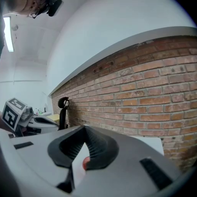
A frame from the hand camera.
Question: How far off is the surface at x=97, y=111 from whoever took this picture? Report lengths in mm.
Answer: 595 mm

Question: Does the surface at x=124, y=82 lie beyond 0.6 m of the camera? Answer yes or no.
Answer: no

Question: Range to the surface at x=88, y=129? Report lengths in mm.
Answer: 94 mm

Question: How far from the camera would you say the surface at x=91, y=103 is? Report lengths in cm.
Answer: 62.9 cm

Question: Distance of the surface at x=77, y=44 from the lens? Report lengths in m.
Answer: 0.486 m

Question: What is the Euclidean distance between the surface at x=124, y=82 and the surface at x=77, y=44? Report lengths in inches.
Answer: 25.2 in

